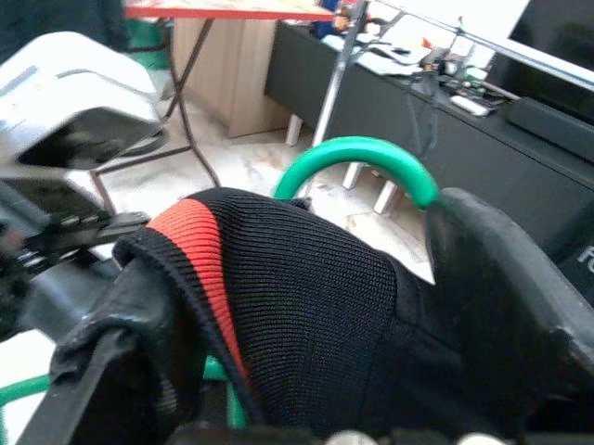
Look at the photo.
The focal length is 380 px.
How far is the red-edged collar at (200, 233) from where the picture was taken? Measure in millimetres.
It's roughly 70 mm from the lens.

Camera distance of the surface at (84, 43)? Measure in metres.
That's 0.131 m.

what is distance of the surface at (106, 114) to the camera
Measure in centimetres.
Around 12.9 cm.

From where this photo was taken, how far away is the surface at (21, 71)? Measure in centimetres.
I'd estimate 12.2 cm.

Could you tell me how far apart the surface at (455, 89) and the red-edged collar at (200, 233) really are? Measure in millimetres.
Best guess: 1217 mm.

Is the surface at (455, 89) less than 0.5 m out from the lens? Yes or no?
no

